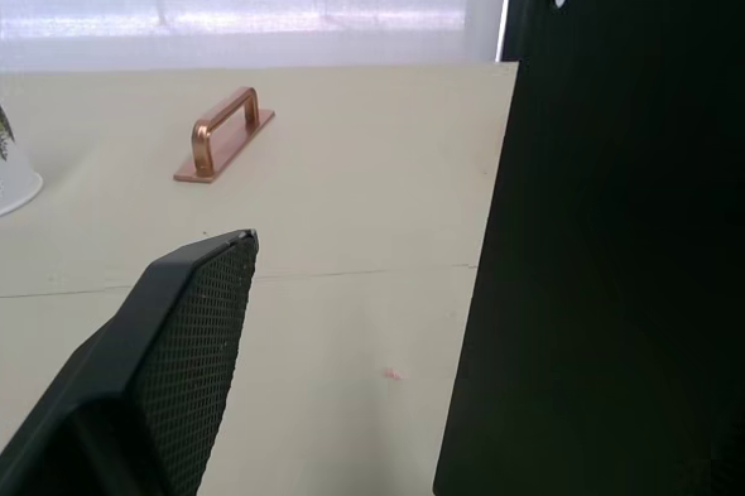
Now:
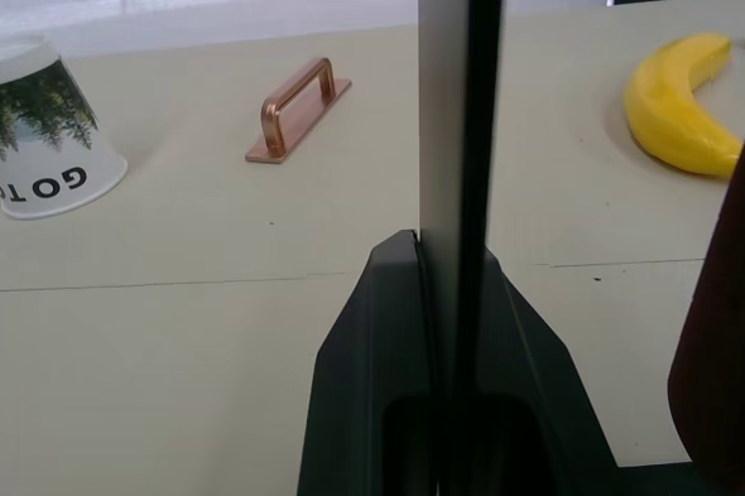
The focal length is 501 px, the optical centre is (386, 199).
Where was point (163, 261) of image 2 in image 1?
[95, 270]
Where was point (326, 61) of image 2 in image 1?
[252, 90]
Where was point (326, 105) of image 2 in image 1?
[250, 133]
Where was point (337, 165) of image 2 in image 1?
[267, 186]
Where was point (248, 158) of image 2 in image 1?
[176, 177]
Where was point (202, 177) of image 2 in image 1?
[128, 194]
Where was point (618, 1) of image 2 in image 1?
[504, 59]
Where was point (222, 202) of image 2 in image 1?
[153, 217]
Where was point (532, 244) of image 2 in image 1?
[449, 250]
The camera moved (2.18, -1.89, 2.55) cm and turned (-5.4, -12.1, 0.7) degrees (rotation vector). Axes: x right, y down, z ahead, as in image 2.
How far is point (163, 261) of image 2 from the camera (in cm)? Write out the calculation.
Match in image 1: (95, 270)
Lens distortion: small
Without the rotation = (95, 270) rotated by (5.4, 12.1, -0.7) degrees = (225, 221)
Shift in x = 225 - 163 = 62 px
Pixels from centre = 225 - 386 = -161 px
Depth = (focal length · move right - pixels from centre · move ahead) / shift = (501 · 2.18 - (-161) · 2.55) / 62 = (1092.18 - (-410.55)) / 62 = 1502.73 / 62 = 24.2 cm
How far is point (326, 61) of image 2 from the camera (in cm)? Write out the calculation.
Match in image 1: (252, 90)
Lens distortion: small
Without the rotation = (252, 90) rotated by (5.4, 12.1, -0.7) degrees = (357, 45)
Shift in x = 357 - 326 = 31 px
Pixels from centre = 357 - 386 = -29 px
Depth = (focal length · move right - pixels from centre · move ahead) / shift = (501 · 2.18 - (-29) · 2.55) / 31 = (1092.18 - (-73.95)) / 31 = 1166.13 / 31 = 37.6 cm
